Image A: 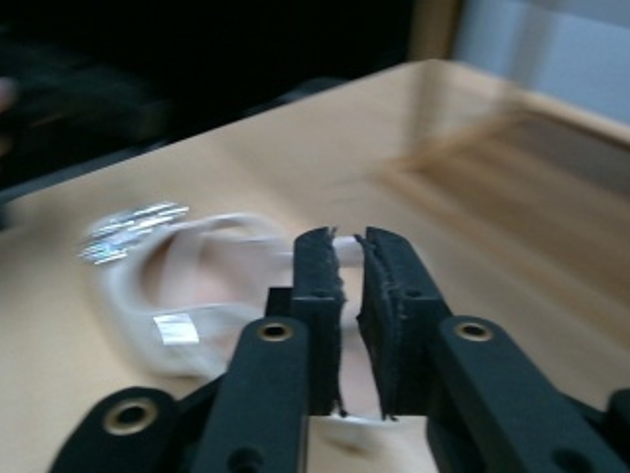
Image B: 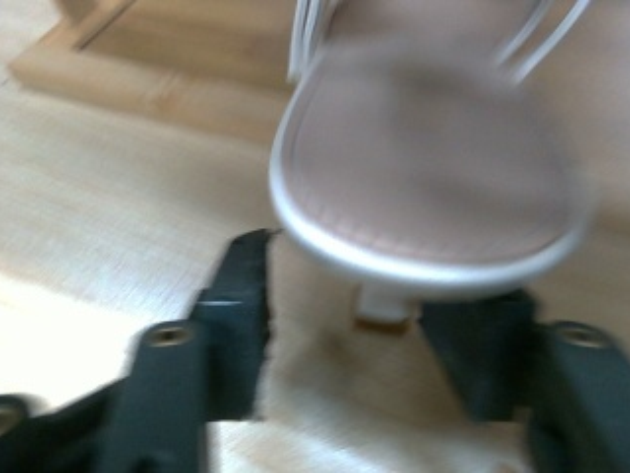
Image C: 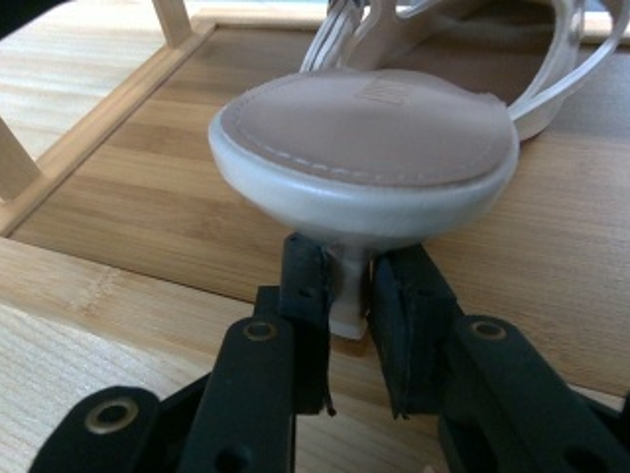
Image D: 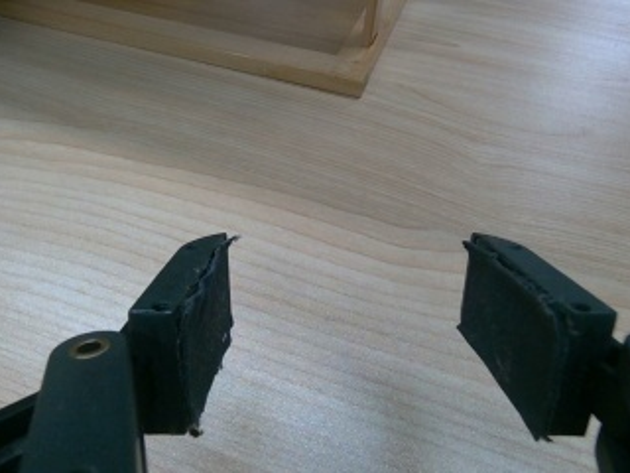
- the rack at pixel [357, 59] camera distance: 225 mm.
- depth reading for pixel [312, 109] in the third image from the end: 114 mm.
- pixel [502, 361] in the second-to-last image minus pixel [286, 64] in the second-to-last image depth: -170 mm.
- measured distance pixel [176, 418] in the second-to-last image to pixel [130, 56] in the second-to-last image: 270 mm.
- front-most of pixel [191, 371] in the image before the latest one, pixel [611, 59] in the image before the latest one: Pixel [191, 371] in the image before the latest one.
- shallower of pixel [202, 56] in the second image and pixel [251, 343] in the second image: Pixel [251, 343] in the second image.
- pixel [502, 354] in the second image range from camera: 74 mm.
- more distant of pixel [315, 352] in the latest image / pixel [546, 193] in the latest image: Pixel [546, 193] in the latest image.
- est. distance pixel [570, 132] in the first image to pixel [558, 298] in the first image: 213 mm.
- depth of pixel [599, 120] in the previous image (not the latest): 175 mm.
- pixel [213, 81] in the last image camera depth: 223 mm.
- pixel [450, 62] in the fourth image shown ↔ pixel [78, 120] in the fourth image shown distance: 200 mm.
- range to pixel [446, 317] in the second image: 85 mm.
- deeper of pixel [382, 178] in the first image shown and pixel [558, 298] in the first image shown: Pixel [382, 178] in the first image shown.
